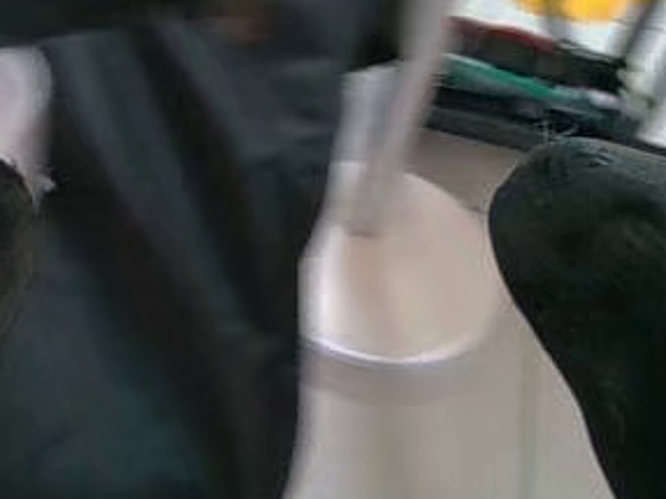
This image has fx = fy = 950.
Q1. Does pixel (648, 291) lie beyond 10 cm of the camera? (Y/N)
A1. N

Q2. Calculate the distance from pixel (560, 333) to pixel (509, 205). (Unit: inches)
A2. Straight line: 0.6 in.

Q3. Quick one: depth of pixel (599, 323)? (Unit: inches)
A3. Somewhere near 3.4 in.

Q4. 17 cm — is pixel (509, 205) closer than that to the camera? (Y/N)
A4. Y

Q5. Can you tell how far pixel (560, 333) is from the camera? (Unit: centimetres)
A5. Around 9.4 cm.

